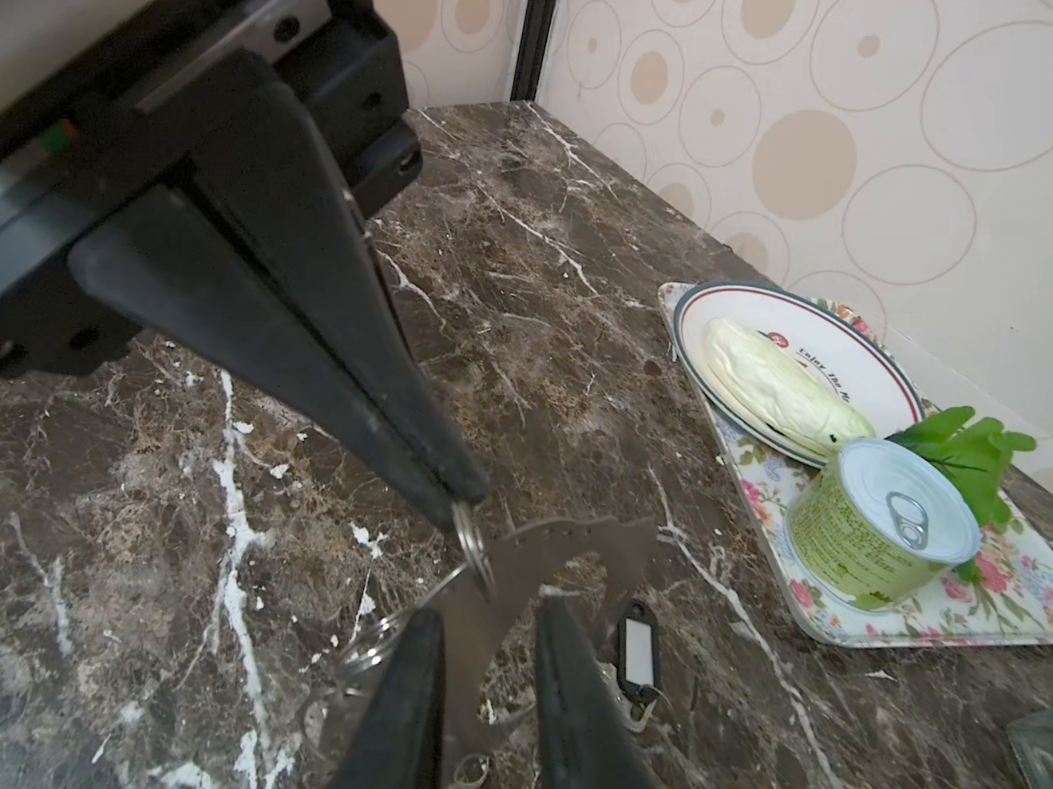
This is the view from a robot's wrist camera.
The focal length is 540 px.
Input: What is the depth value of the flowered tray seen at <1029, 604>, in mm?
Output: Roughly 341 mm.
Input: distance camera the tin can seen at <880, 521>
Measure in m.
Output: Roughly 0.290 m.
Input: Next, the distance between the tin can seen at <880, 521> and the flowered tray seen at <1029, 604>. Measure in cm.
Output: Roughly 15.8 cm.
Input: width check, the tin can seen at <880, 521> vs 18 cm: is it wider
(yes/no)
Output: No.
